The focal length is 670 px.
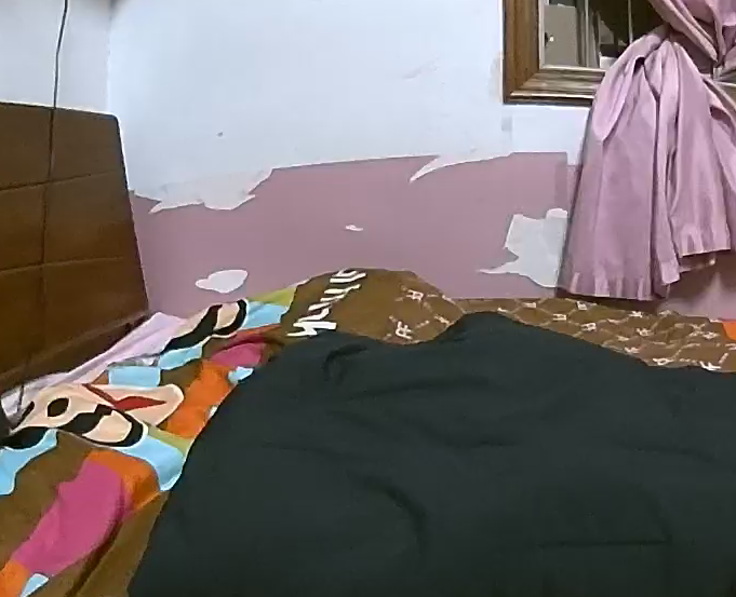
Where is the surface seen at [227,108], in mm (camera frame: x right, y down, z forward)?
(-319, -437, 1445)

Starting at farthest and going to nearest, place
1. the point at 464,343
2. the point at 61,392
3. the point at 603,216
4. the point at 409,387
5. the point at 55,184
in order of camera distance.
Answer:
the point at 603,216 → the point at 55,184 → the point at 61,392 → the point at 464,343 → the point at 409,387

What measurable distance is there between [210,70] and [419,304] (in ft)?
2.589

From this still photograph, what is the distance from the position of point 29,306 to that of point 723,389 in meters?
1.057

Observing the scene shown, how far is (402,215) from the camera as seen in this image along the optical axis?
1421mm

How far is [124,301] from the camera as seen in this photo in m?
1.400

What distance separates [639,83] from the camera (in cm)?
124.5

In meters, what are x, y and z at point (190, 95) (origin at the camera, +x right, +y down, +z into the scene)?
(-0.409, -0.478, 1.452)

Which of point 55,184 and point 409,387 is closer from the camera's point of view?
point 409,387

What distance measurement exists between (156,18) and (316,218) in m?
0.639

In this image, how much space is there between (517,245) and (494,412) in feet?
3.496

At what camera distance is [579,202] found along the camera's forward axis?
130.3 centimetres

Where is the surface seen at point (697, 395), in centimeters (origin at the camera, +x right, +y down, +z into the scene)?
(22.9, 6.2, 41.8)

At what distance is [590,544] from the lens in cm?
28.9

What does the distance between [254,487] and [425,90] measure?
3.906 feet

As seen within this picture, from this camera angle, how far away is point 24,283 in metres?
1.047

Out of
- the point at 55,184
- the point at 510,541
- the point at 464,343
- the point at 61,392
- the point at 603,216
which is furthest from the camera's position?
the point at 603,216

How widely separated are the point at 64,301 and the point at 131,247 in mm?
295

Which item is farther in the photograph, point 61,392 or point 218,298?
point 218,298

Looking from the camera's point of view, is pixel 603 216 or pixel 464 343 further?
pixel 603 216

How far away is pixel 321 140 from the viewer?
1.423 metres

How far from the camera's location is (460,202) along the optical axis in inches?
54.96

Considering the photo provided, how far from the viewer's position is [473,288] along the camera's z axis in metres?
1.416
